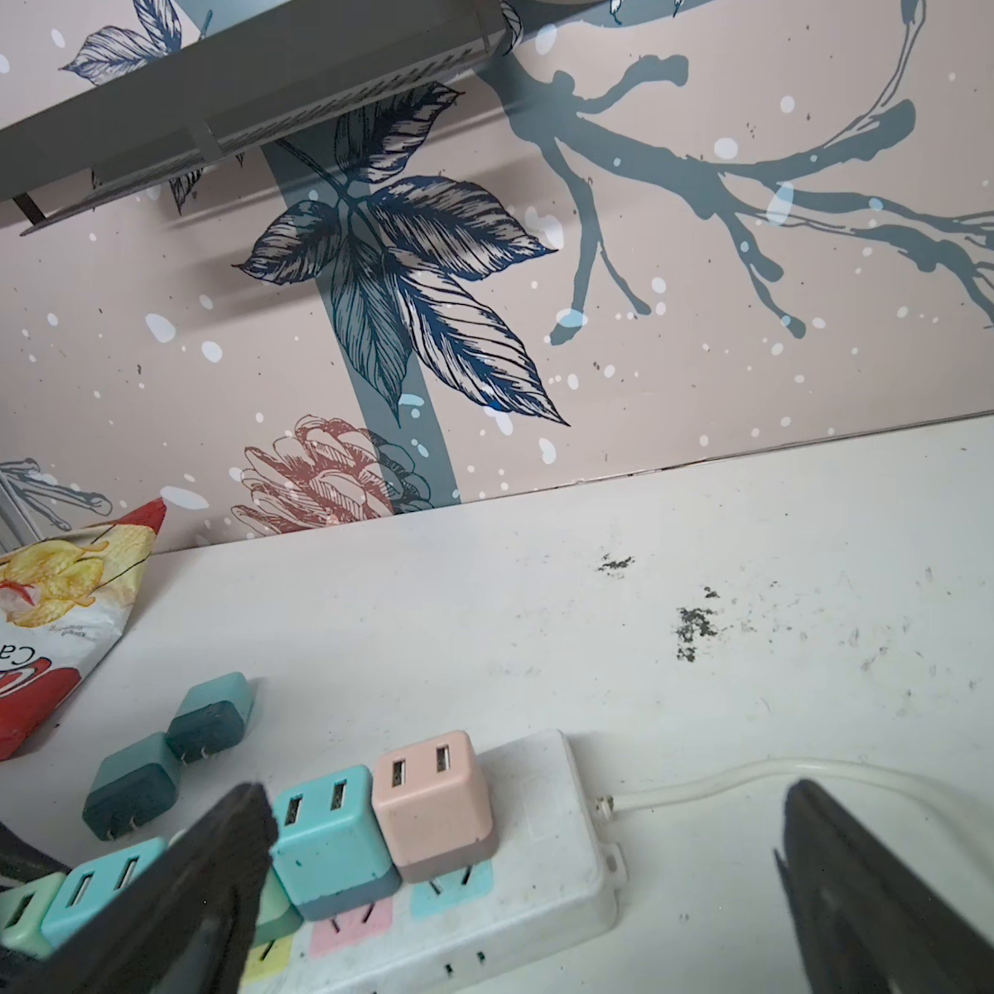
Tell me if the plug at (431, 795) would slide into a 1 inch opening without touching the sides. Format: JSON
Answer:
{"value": false}
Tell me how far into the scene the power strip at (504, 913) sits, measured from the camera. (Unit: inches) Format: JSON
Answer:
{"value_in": 8.5}
